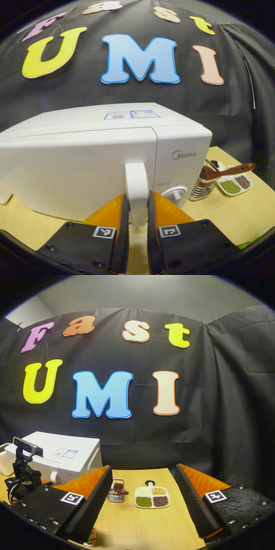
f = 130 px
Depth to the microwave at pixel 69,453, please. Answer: 37.7 centimetres.
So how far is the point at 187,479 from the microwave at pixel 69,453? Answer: 41.9 centimetres.
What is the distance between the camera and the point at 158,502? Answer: 35.7 centimetres.
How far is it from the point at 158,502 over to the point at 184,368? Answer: 80.1 centimetres.
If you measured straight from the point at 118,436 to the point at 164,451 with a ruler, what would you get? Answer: 28.0 centimetres.
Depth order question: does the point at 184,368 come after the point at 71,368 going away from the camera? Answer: Yes.
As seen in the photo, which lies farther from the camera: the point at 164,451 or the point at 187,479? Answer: The point at 164,451.
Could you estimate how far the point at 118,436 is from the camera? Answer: 63.5 centimetres.
